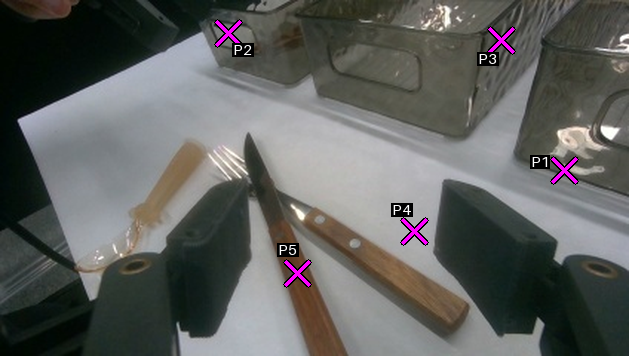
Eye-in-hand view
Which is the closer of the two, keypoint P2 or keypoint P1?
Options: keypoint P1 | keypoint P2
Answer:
keypoint P1
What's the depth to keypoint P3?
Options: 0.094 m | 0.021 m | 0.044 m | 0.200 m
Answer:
0.200 m
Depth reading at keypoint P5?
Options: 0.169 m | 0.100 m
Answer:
0.169 m
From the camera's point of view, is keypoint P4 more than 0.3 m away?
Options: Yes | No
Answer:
No
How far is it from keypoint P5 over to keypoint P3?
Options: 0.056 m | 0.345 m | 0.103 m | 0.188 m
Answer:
0.188 m
